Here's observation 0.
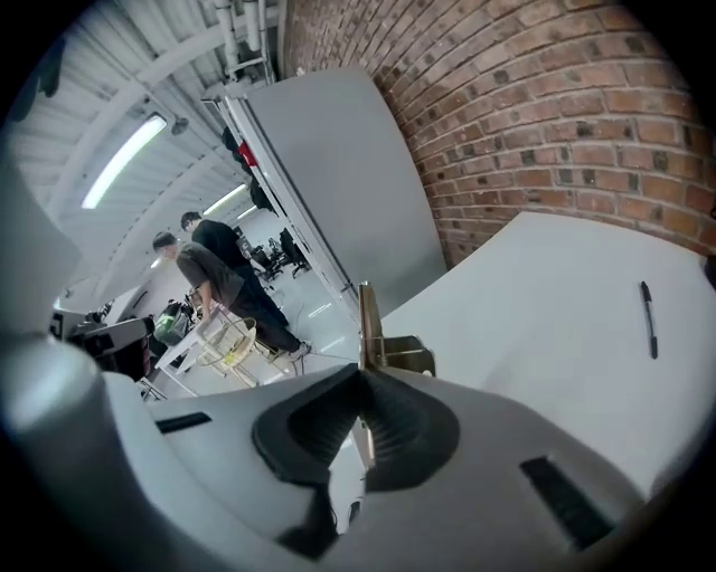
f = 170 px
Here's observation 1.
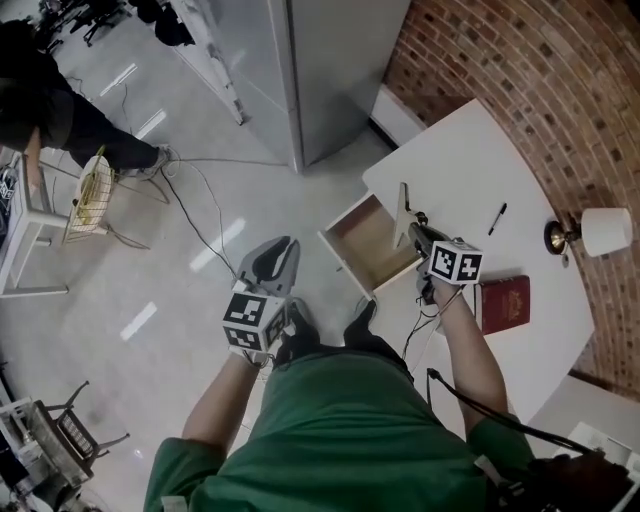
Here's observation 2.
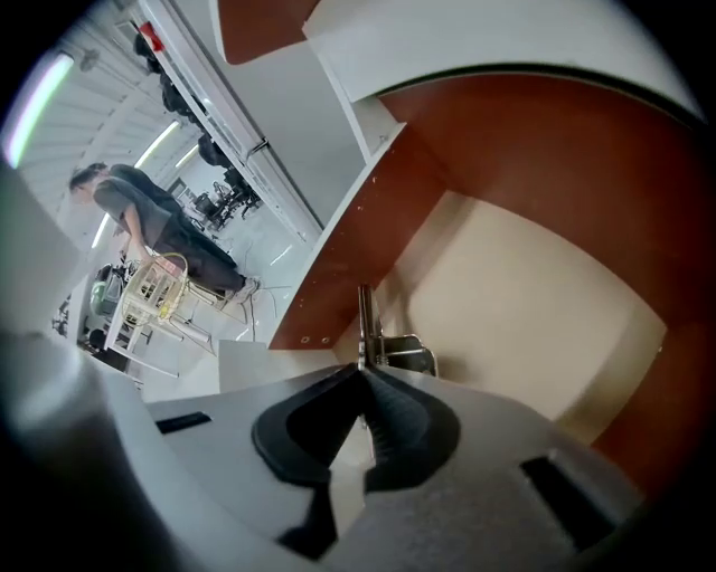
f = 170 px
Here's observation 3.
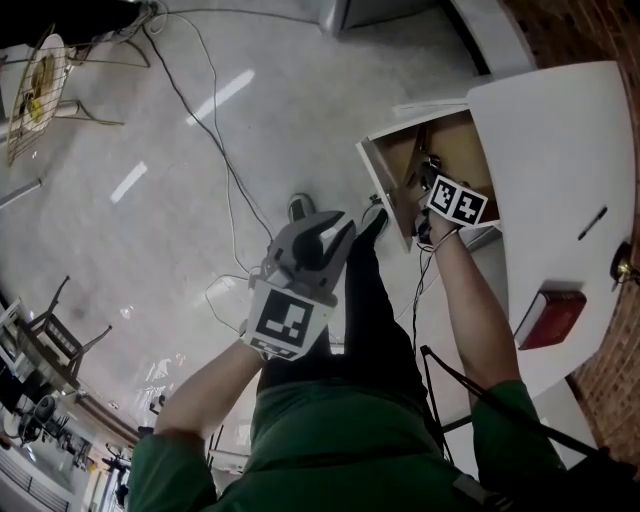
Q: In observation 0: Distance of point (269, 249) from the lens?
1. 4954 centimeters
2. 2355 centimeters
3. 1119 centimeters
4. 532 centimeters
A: 4
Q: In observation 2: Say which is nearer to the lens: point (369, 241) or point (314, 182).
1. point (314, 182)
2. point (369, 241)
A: 2
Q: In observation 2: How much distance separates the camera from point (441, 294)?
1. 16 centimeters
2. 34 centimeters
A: 1
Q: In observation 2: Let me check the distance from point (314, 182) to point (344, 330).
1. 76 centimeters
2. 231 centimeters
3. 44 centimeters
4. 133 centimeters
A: 3
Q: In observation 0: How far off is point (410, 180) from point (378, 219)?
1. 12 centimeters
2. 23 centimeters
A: 2
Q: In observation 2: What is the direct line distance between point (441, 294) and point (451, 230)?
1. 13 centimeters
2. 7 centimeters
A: 2
